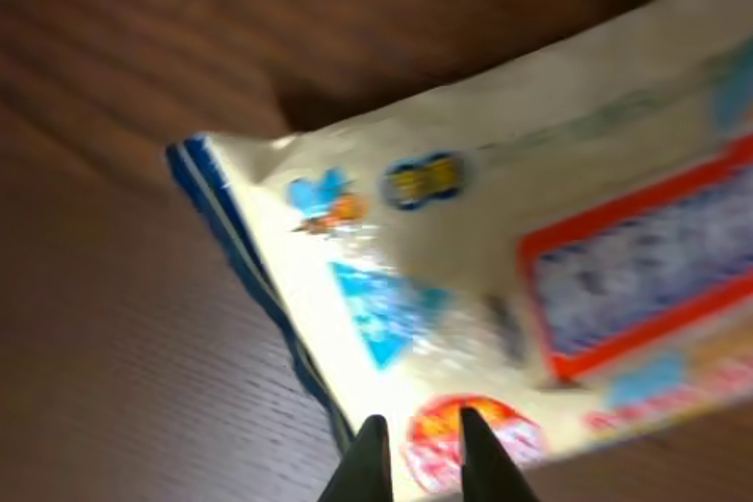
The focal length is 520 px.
Operator: How much must you move, and which ways, to put your fingers on the cream snack packet?
Robot: right by 4.8 cm, up by 2.0 cm, forward by 5.5 cm
